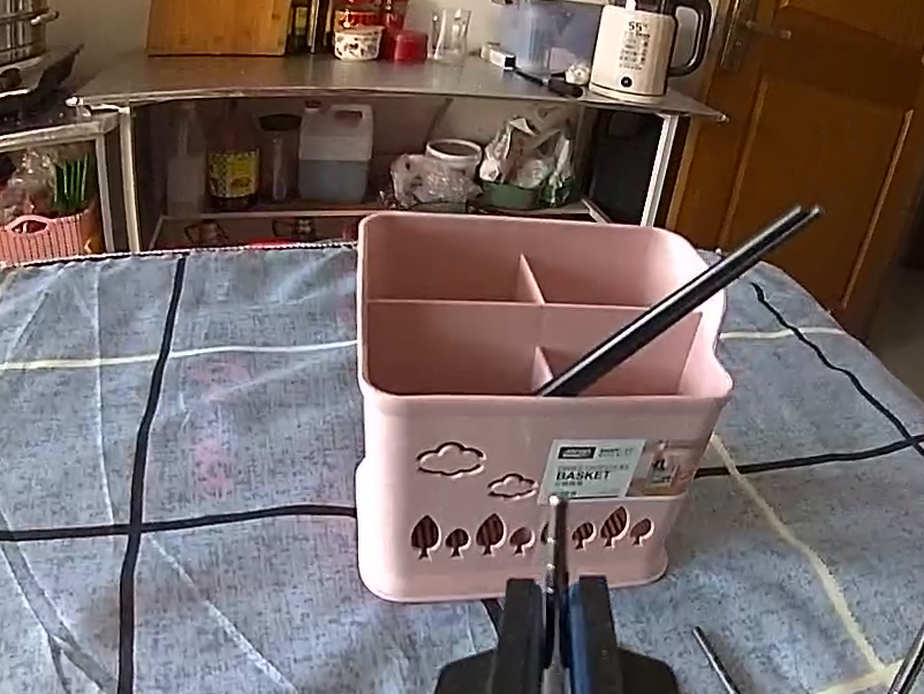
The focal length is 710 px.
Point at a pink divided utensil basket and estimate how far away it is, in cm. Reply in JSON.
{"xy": [475, 312], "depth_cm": 27.9}
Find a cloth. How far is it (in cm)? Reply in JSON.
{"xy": [257, 619], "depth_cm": 27.6}
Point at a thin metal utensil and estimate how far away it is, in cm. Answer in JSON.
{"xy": [718, 276], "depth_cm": 21.2}
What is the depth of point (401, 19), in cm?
136.2
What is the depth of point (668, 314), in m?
0.224
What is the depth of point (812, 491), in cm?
40.9
